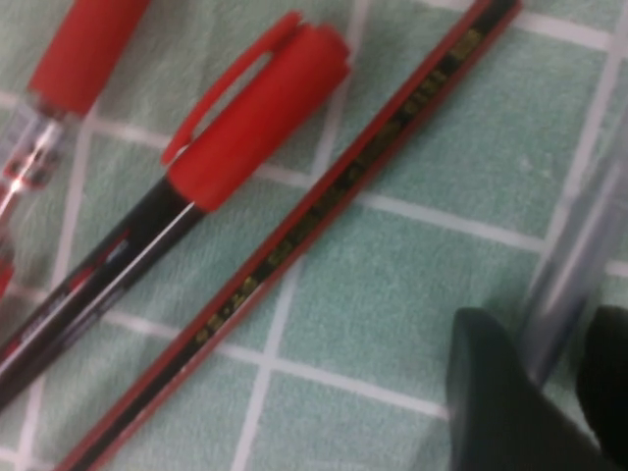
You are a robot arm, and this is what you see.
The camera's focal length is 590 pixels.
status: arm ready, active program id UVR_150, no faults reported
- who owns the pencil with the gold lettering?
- i can't tell who owns it from the photo.
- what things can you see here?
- pens, a pencil, a checked cloth, gripper fingers
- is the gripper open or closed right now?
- partly open, around a grey object
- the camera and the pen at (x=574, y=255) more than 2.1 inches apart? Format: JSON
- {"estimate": true}
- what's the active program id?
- UVR_150
